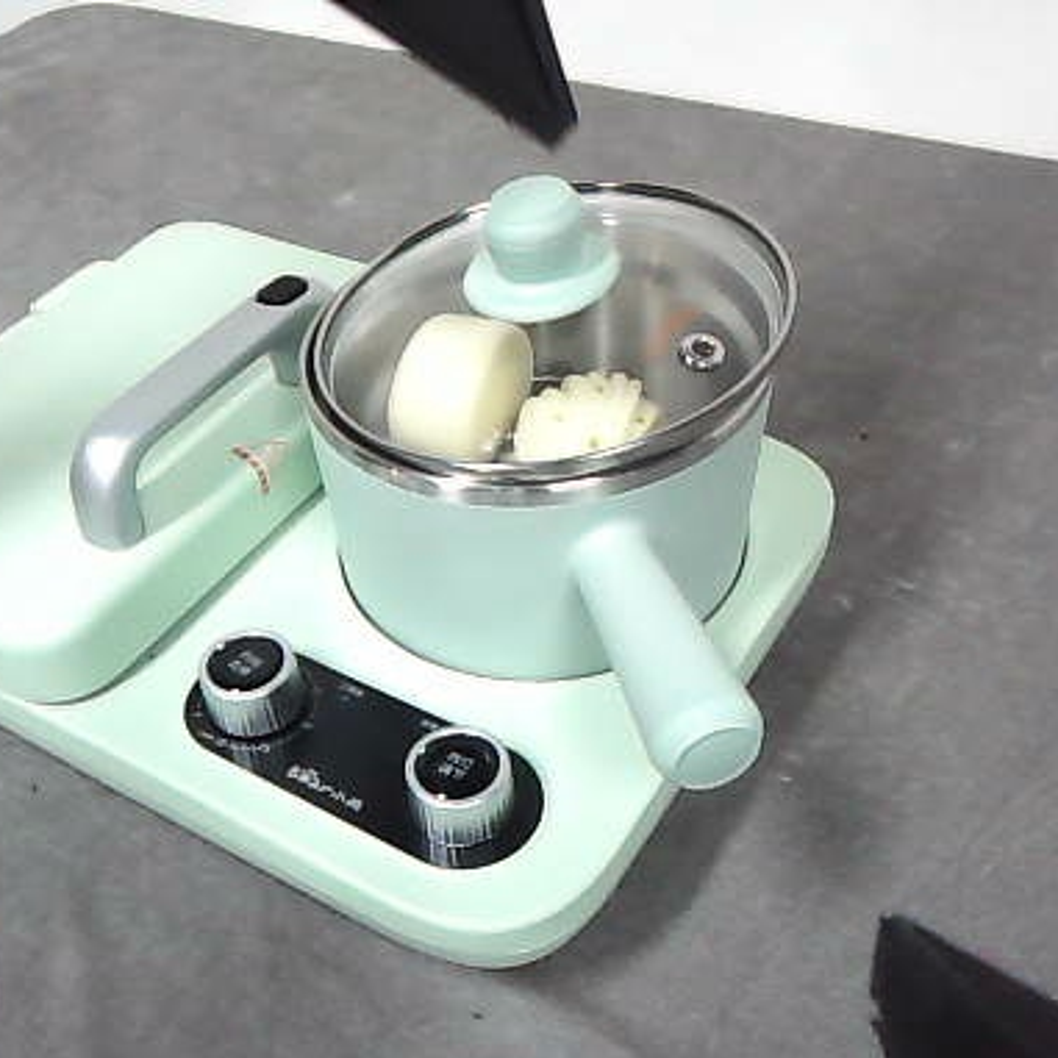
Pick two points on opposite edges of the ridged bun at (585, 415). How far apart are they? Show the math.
Real span: about 4.6 cm
Endpoints: (519, 424), (654, 407)
Span in pixels = sqrt((654 - 519)^2 + (424 - 407)^2) = 136 px
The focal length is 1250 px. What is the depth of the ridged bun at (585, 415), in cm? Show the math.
Depth = focal length * real span / span in pixels = 1250 * 4.6 / 136 = 42.3 cm
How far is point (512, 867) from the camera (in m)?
0.377
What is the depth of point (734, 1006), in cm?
39.9
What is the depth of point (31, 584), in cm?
43.7
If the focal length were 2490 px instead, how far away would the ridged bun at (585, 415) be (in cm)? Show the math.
Depth = focal length * real span / span in pixels = 2490 * 4.6 / 136 = 84.2 cm
